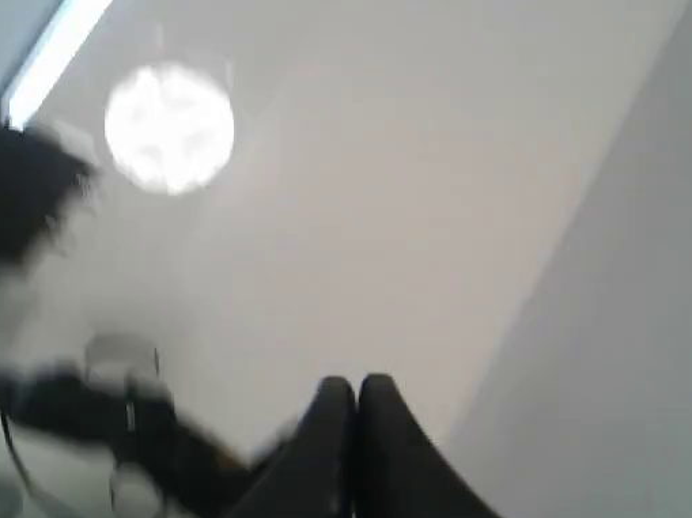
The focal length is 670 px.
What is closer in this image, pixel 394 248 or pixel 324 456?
pixel 324 456

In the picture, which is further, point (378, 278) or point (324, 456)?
point (378, 278)

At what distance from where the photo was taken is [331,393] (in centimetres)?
10.7

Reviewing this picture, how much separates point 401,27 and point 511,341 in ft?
1.287

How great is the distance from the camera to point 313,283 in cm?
75.3

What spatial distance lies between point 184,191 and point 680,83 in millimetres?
603

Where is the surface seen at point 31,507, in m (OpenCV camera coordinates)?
(-0.308, 0.244, 0.678)

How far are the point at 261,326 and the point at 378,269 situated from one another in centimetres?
14.6

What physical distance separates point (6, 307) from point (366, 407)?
0.690 m

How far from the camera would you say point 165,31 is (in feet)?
2.454

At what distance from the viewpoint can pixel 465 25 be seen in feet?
2.612

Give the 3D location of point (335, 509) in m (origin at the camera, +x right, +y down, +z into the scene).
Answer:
(-0.001, 0.028, 0.076)

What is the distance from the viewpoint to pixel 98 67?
0.732m

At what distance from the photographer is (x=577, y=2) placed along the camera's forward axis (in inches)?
32.27

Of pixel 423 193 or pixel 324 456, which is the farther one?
pixel 423 193

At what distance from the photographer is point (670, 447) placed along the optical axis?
2.193 feet

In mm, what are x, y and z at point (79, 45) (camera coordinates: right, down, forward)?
(-287, -230, 729)

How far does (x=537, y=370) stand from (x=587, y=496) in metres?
0.139

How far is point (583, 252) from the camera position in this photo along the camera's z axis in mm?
785

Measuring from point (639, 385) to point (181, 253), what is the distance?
507 mm

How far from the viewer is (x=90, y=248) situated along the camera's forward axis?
71.7 centimetres
